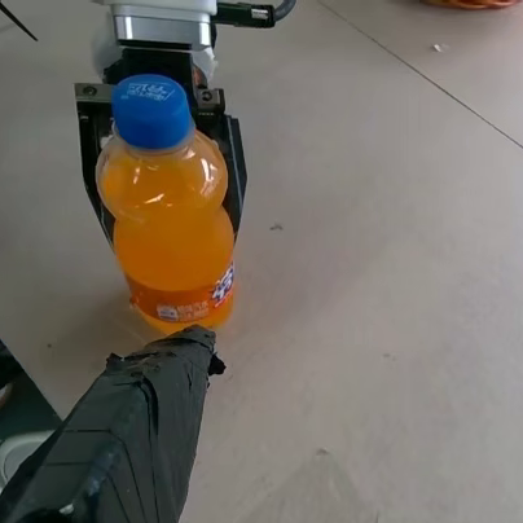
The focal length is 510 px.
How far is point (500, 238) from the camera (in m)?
0.368
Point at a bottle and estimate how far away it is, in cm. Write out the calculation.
Location: (162, 174)
Endpoints: (109, 210), (223, 195)
Size in pixels = √((223 − 109)² + (210 − 195)²) = 115 px
Actual size ≈ 4.8 cm
Distance = focal length × actual size / size in pixels = 510 × 4.8 / 115 = 21.3 cm
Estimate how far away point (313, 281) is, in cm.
33.6
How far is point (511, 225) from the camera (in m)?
0.376
